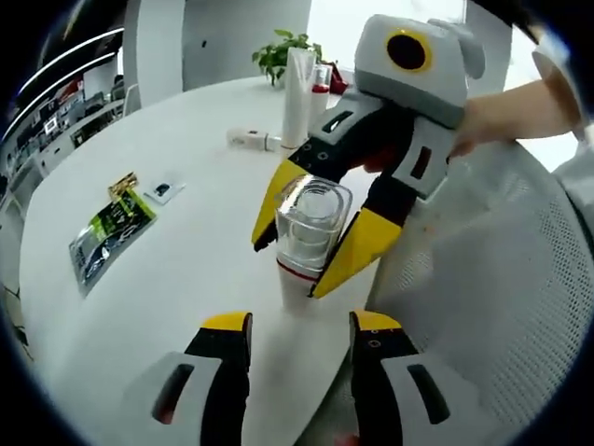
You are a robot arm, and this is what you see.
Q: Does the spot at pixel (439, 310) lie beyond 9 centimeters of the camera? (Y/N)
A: Y
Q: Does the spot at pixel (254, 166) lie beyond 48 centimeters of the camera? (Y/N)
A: N
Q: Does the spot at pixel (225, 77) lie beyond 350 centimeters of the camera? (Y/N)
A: N
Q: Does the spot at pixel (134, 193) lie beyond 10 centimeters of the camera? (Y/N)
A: Y
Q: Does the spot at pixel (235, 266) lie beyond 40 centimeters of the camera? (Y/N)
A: N
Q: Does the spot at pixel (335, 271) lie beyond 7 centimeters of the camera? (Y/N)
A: Y
